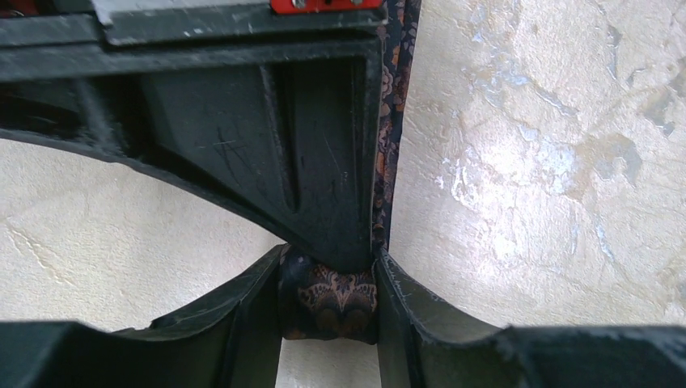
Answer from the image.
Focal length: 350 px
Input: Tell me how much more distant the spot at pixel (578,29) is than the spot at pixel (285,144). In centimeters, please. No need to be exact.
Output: 8 cm
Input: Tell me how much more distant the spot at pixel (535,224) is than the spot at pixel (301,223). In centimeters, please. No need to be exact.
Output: 5 cm
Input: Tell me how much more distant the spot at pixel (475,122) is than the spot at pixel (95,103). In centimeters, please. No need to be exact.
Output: 9 cm
